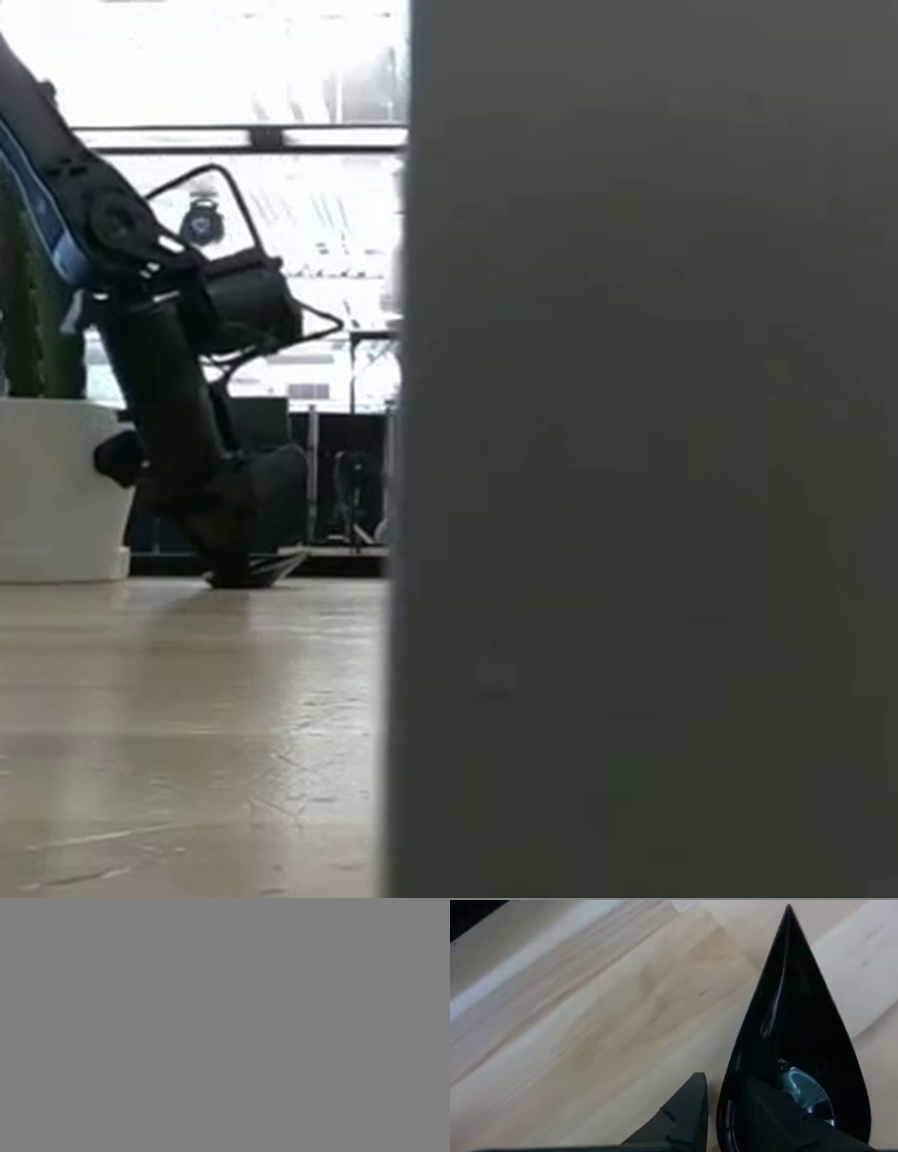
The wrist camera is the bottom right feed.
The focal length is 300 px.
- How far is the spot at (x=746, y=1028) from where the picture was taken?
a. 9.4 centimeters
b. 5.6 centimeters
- a.
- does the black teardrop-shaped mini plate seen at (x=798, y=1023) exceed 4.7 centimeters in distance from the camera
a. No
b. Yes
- b.
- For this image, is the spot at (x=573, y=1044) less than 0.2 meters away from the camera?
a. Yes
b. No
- a.
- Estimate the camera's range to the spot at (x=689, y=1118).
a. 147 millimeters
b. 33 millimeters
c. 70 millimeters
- c.
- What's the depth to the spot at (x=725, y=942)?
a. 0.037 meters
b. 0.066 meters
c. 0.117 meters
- c.
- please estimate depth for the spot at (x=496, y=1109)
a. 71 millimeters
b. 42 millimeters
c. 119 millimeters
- c.
